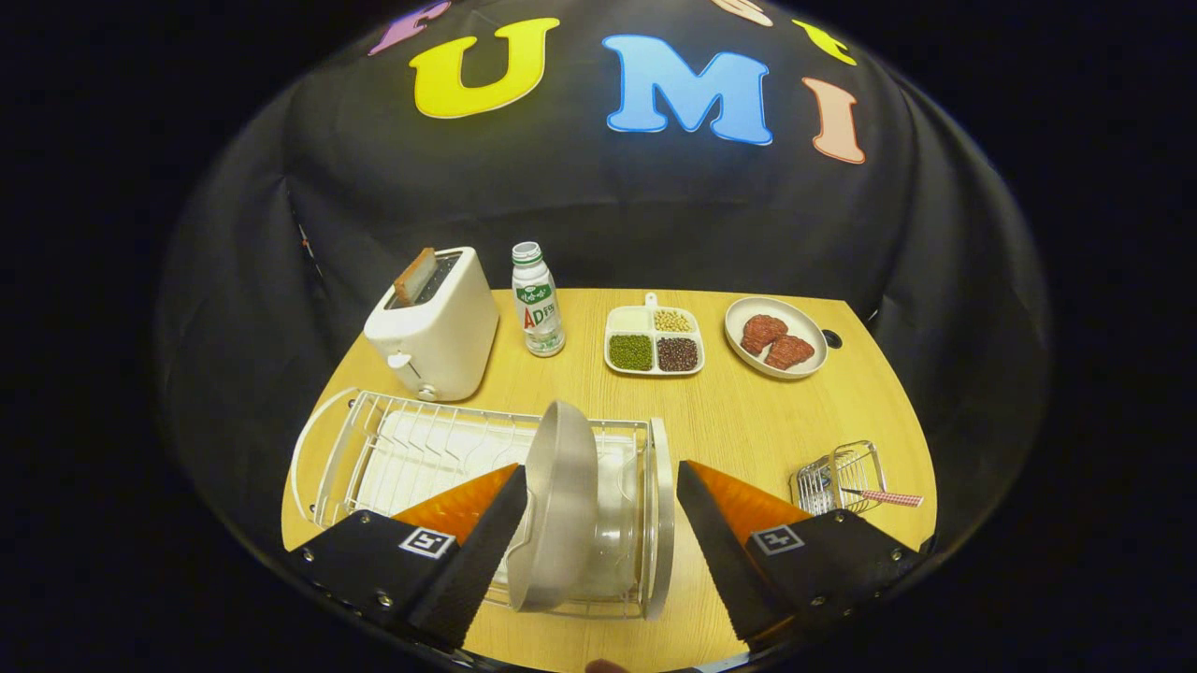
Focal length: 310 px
The width across the small divided tray @ (629, 319) works out to 0.163 m.
Going straight from the white toaster @ (430, 337) to the small divided tray @ (629, 319) covers 0.341 m.
Checking the white toaster against the small divided tray @ (629, 319), the one with less depth is the white toaster.
The camera is separated from the white plate @ (750, 307) by 0.564 m.
